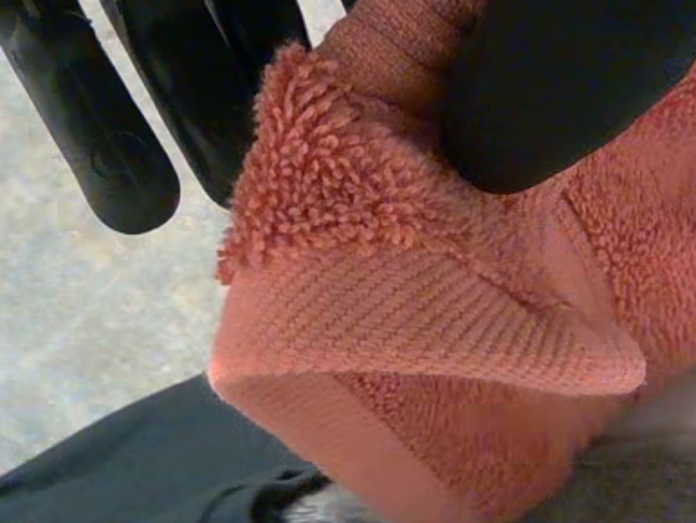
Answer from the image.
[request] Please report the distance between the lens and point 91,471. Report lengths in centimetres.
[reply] Close to 25.7 cm.
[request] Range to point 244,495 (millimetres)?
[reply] Roughly 169 mm.
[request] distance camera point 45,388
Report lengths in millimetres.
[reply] Approximately 589 mm.
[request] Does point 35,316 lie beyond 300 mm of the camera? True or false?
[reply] True.
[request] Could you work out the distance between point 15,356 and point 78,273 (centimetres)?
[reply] Best guess: 8.5 cm.
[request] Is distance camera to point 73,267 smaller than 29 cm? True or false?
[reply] False.
